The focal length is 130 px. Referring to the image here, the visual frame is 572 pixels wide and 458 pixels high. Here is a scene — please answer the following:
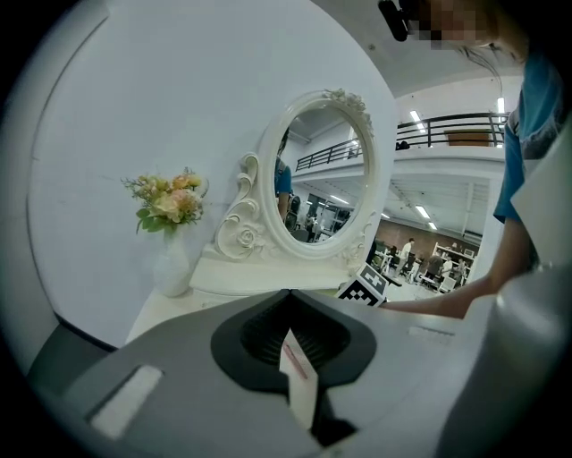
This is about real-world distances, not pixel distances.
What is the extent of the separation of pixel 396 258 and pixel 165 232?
19.387 ft

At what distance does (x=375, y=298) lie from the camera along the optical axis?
178 mm

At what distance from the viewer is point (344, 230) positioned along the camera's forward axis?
585 millimetres

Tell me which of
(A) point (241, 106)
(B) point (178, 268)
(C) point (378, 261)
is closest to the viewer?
(B) point (178, 268)

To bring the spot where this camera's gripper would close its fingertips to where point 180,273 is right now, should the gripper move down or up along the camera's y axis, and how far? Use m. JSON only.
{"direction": "down", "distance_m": 0.063}

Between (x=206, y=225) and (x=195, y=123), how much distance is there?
11.80 inches

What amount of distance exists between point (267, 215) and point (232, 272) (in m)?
0.191

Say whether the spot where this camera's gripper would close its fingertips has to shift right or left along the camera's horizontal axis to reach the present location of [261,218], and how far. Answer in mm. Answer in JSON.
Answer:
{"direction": "left", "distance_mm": 86}

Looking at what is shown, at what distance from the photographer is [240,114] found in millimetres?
320

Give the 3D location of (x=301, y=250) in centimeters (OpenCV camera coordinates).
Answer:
(4.9, 8.6, 47.3)

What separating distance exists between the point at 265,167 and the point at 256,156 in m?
0.040

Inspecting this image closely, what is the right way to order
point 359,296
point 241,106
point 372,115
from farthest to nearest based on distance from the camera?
1. point 372,115
2. point 241,106
3. point 359,296

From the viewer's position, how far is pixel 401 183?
8.788 feet

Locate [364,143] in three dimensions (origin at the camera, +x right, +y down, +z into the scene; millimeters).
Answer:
(348, -380, 514)

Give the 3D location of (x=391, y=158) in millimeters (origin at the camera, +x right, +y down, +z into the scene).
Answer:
(625, -409, 646)

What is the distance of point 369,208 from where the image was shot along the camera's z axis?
0.579m

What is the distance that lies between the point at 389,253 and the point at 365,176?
17.424ft

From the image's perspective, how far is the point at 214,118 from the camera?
29.7cm

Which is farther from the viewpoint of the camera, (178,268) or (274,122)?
(274,122)

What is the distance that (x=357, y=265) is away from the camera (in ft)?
2.096

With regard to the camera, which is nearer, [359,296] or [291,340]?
[359,296]

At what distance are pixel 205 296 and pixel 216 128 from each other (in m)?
0.439

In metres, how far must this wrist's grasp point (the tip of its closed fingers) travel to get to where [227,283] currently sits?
0.256

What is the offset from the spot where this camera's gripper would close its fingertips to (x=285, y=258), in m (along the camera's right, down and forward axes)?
(-0.016, 0.057, 0.356)

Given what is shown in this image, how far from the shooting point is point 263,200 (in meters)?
0.379

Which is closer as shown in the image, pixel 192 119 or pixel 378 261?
pixel 192 119

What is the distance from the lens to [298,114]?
36.6 cm
